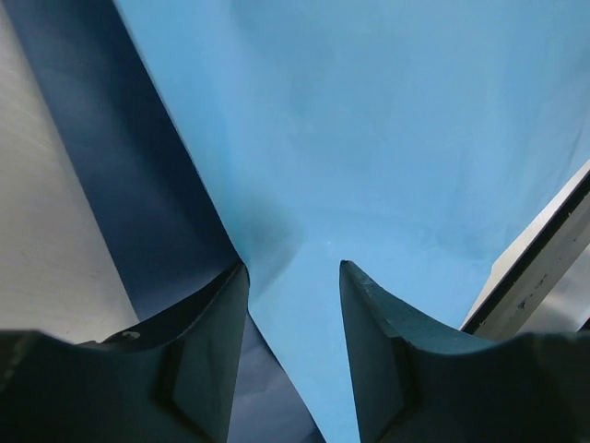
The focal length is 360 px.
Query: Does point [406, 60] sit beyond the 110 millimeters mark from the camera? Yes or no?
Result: yes
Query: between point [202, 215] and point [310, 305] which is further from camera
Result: point [310, 305]
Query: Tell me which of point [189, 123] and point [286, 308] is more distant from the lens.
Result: point [286, 308]
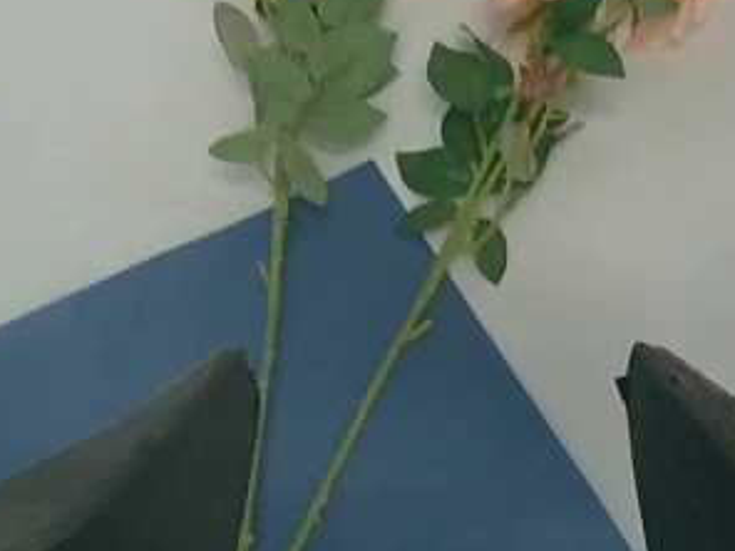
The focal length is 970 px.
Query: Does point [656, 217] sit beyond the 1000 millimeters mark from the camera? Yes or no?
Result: no
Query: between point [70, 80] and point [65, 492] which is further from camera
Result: point [70, 80]
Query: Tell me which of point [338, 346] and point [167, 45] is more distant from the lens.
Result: point [167, 45]
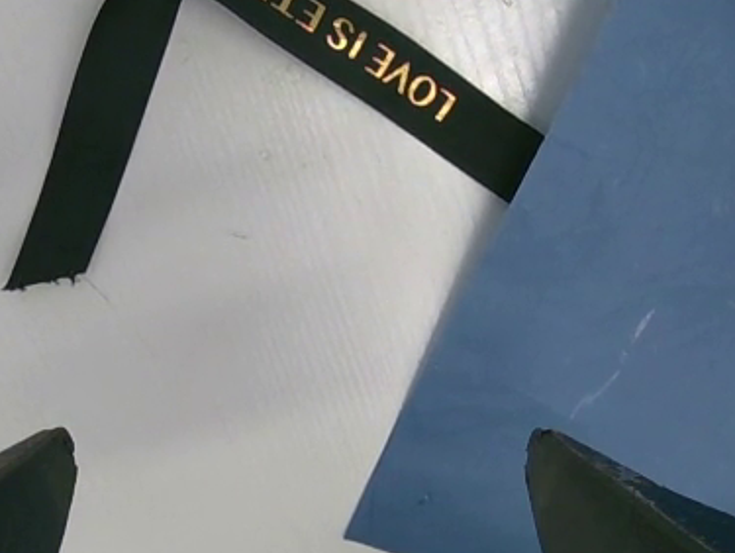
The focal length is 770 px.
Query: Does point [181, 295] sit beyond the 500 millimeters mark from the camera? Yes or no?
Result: no
